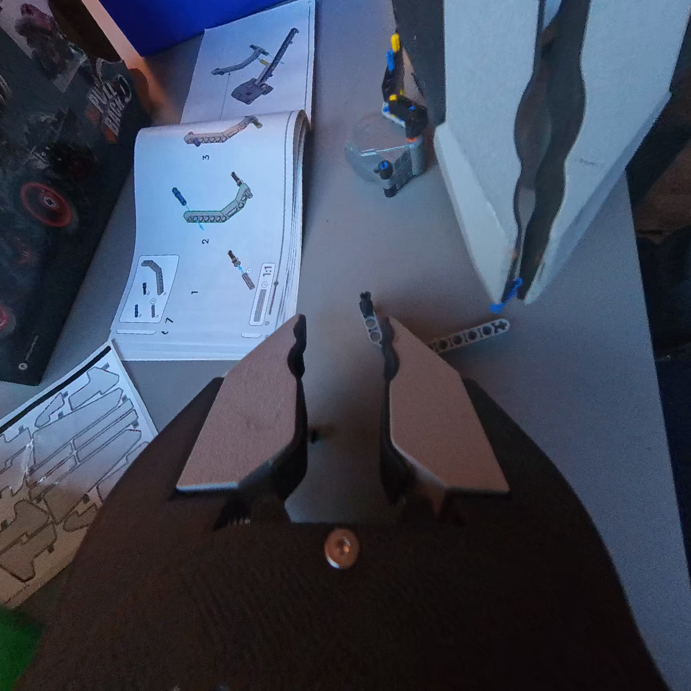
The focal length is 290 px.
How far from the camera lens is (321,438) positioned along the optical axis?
0.515ft

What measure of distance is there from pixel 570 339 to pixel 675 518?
84 millimetres

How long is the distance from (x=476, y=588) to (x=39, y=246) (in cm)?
29.5

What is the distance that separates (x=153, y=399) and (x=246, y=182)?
160 millimetres

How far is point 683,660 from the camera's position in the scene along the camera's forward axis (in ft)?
0.352

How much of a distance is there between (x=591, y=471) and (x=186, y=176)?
0.303 metres

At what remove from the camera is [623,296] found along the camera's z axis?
154 mm

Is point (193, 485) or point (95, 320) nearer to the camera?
point (193, 485)

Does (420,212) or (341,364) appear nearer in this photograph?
(341,364)

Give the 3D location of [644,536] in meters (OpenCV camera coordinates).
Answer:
(0.125, 0.080, 0.121)

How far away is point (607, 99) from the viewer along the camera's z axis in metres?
0.081

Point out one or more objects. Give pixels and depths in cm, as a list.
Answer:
- black pin (365,299): 15.6 cm
- open instruction booklet (224,224): 21.1 cm
- sticker sheet (56,448): 18.1 cm
- grey angled beam (471,334): 16.0 cm
- partial assembly (403,149): 18.2 cm

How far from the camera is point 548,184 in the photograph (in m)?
0.096

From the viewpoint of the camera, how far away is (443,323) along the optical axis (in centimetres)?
16.7

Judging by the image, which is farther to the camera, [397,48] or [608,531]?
[397,48]

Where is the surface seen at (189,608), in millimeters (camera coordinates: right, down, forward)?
(-23, 39, 43)

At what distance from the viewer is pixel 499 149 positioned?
90 millimetres

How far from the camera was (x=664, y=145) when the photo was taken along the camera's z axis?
316mm
